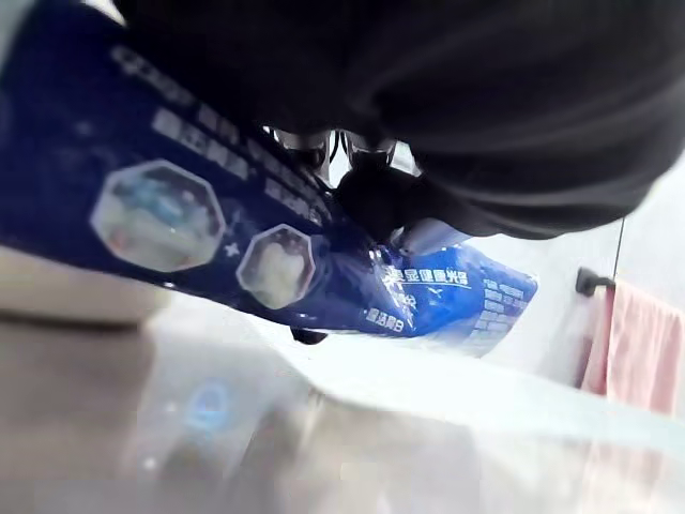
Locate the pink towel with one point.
(630,342)

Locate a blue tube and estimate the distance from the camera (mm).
(268,257), 69mm

